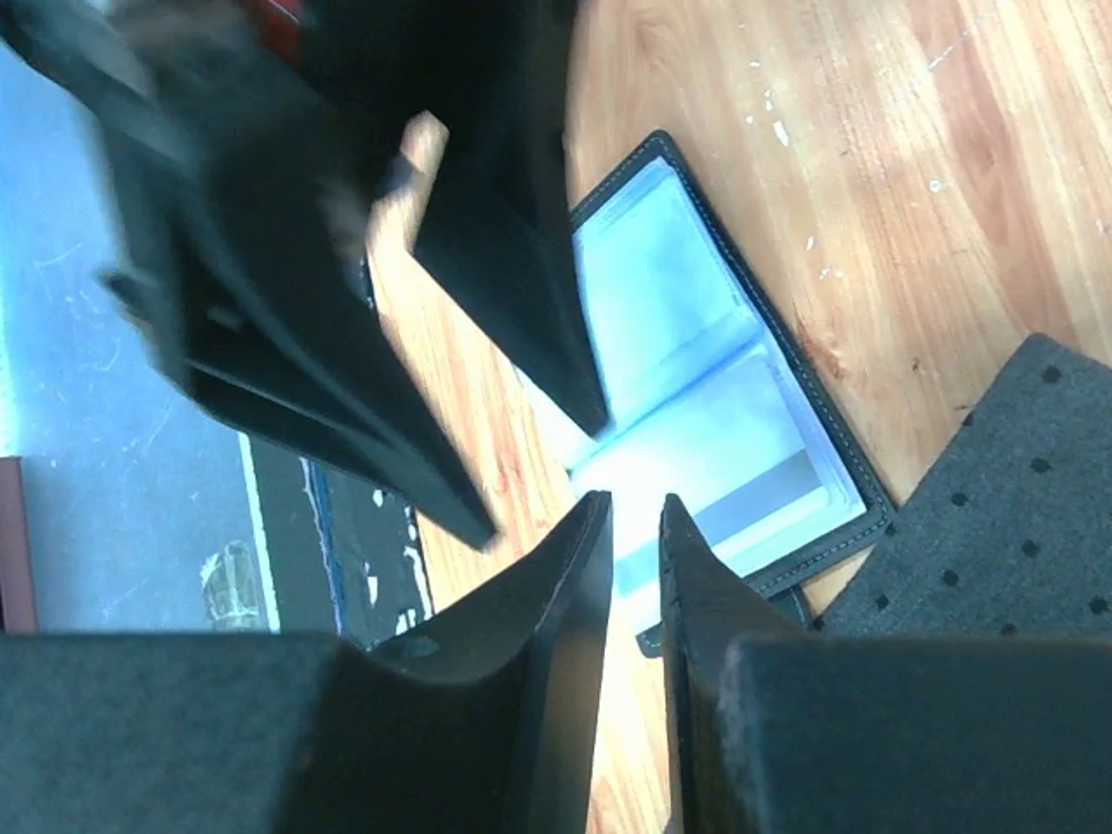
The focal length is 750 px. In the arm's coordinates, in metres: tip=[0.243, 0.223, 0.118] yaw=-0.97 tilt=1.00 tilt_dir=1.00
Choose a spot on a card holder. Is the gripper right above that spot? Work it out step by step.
Card holder: pixel (725, 433)
Going straight down, the gripper lands at: (797, 484)
Offset right in the image ≈ -0.026 m
Offset up in the image ≈ 0.015 m
Image right, in the arm's axes = (cos(yaw), sin(yaw)) = (cos(-0.97), sin(-0.97)) = (0.565, -0.825)
Image up, in the arm's axes = (-sin(yaw), cos(yaw)) = (0.825, 0.565)
Move = offset right × image right + offset up × image up = -0.026 × (0.565, -0.825) + 0.015 × (0.825, 0.565) = (-0.002, 0.030) m
New position = tip + move = (0.243, 0.223) + (-0.002, 0.030) = (0.241, 0.253) m
Distance to move = √((-0.002)² + 0.030²) = 0.030 m
Lined up (within 0.02 m)? 0.030 ≥ 0.02, so no
